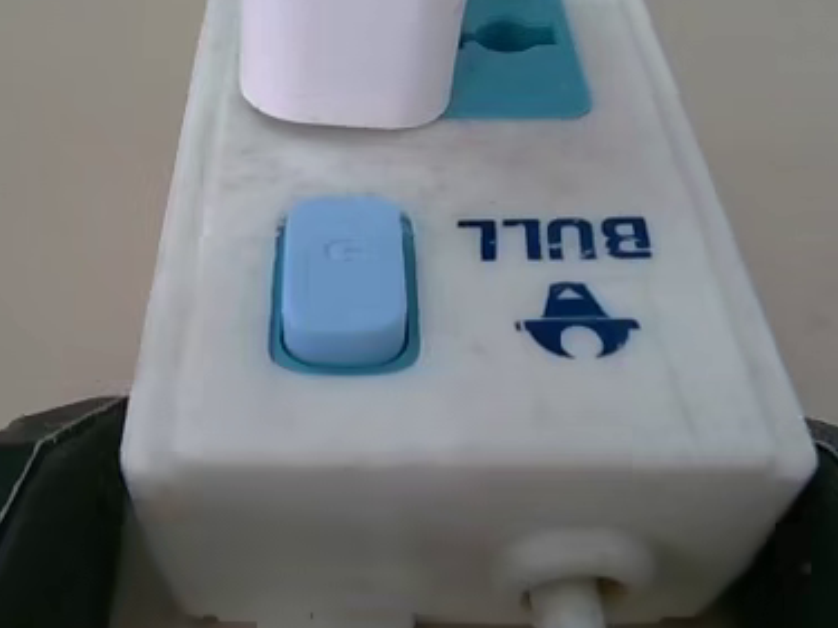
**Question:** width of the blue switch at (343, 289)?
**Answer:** 12 mm

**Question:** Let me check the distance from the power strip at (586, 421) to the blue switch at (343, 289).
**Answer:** 24 mm

